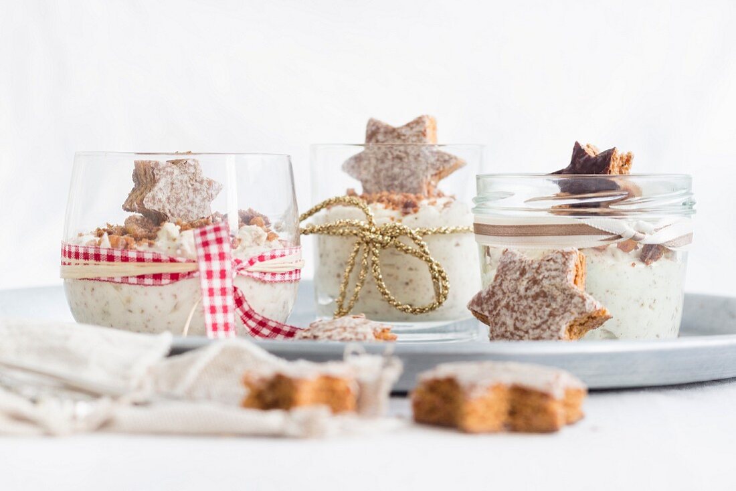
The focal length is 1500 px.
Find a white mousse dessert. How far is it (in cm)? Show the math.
Location: (623, 289)
Endpoints: (480, 249), (681, 304)
Apparent size = sqrt((681 - 480)**2 + (304 - 249)**2) = 208 px
Actual size ~ 8.1 cm
Distance = focal length * actual size / apparent size = 1500 * 8.1 / 208 = 58.4 cm
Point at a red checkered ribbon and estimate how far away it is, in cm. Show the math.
Location: (209, 279)
Endpoints: (63, 244), (297, 328)
Apparent size = sqrt((297 - 63)**2 + (328 - 244)**2) = 249 px
Actual size ~ 9.4 cm
Distance = focal length * actual size / apparent size = 1500 * 9.4 / 249 = 56.6 cm
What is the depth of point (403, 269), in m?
0.653
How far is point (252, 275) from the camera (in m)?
0.582
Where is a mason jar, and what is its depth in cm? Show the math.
Location: (603, 234)
Endpoints: (478, 190), (683, 273)
Apparent size = sqrt((683 - 478)**2 + (273 - 190)**2) = 221 px
Actual size ~ 8.6 cm
Distance = focal length * actual size / apparent size = 1500 * 8.6 / 221 = 58.4 cm
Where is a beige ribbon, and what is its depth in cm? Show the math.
Location: (166, 268)
Endpoints: (60, 272), (303, 263)
Apparent size = sqrt((303 - 60)**2 + (272 - 263)**2) = 243 px
Actual size ~ 9.3 cm
Distance = focal length * actual size / apparent size = 1500 * 9.3 / 243 = 57.4 cm
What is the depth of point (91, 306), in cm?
58.5
